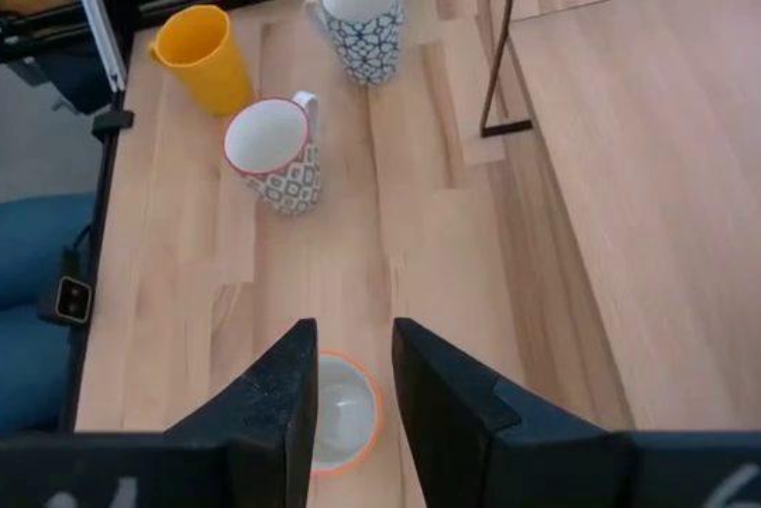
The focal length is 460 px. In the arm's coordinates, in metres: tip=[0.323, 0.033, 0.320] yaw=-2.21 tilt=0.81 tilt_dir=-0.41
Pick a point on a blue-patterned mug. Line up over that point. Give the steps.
Blue-patterned mug: pixel (358, 23)
Where the gripper would land: (413, 425)
Error right in the image ≈ -0.016 m
Error up in the image ≈ 0.364 m
Image right, in the arm's axes = (cos(yaw), sin(yaw)) = (cos(-2.21), sin(-2.21)) = (-0.597, -0.803)
Image up, in the arm's axes = (-sin(yaw), cos(yaw)) = (0.803, -0.597)
Move = error right × image right + error up × image up = -0.016 × (-0.597, -0.803) + 0.364 × (0.803, -0.597) = (0.302, -0.204) m
Target = tip + move = (0.323, 0.033) + (0.302, -0.204) = (0.625, -0.171) m
Length of the move = √(0.302² + (-0.204)²) = 0.364 m
Already lined up (within 0.02 m)? 0.364 ≥ 0.02, so no
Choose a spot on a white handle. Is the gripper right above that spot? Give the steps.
White handle: pixel (306, 99)
Where the gripper would land: (413, 425)
Error right in the image ≈ -0.073 m
Error up in the image ≈ 0.291 m
Image right, in the arm's axes = (cos(yaw), sin(yaw)) = (cos(-2.21), sin(-2.21)) = (-0.597, -0.803)
Image up, in the arm's axes = (-sin(yaw), cos(yaw)) = (0.803, -0.597)
Move = error right × image right + error up × image up = -0.073 × (-0.597, -0.803) + 0.291 × (0.803, -0.597) = (0.277, -0.115) m
Target = tip + move = (0.323, 0.033) + (0.277, -0.115) = (0.600, -0.082) m
Length of the move = √(0.277² + (-0.115)²) = 0.300 m
Lined up (within 0.02 m)? 0.300 ≥ 0.02, so no
